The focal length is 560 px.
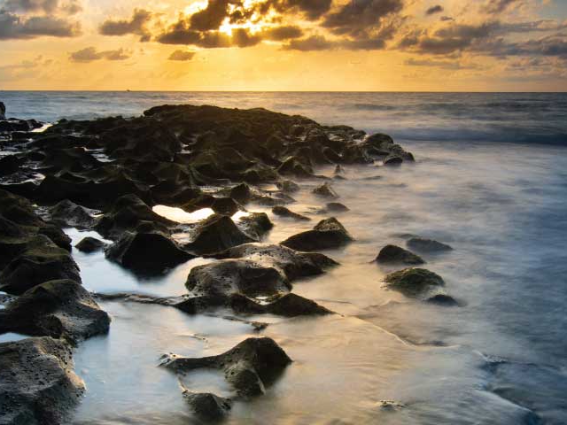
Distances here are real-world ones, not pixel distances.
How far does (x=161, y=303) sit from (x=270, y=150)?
9.09 metres

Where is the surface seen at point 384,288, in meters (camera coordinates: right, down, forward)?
(0.81, 0.61, 4.50)

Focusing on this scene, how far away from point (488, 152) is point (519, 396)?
15908 mm

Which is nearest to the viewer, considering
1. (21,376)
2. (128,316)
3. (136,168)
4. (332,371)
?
(21,376)

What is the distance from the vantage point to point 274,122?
60.1 ft

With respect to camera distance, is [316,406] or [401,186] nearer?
[316,406]

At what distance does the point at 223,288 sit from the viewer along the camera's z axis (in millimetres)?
3961

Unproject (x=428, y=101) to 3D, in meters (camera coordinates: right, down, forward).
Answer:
(18.37, -14.10, 70.84)

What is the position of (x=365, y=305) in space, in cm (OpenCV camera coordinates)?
(61, 69, 415)

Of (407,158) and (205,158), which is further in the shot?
(407,158)

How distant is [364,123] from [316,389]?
3008 centimetres

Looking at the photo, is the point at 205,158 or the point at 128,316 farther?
the point at 205,158

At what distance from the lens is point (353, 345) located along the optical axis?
340 cm

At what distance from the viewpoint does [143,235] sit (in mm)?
4705

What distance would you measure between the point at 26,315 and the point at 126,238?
1690 mm

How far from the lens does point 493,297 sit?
457 centimetres

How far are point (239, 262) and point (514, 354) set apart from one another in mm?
1995

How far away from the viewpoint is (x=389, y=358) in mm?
3284

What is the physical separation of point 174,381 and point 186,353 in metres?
0.33

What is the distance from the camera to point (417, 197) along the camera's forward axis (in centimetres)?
930

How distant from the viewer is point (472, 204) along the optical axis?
8772 millimetres

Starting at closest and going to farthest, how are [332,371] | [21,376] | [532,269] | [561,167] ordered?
[21,376], [332,371], [532,269], [561,167]

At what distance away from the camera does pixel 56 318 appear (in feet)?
10.2
